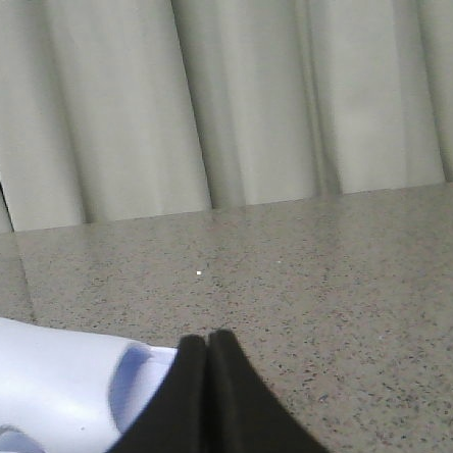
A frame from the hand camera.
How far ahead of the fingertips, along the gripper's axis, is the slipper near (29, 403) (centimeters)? That'd be 8 cm.
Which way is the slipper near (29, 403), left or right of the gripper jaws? Going by the photo, left.
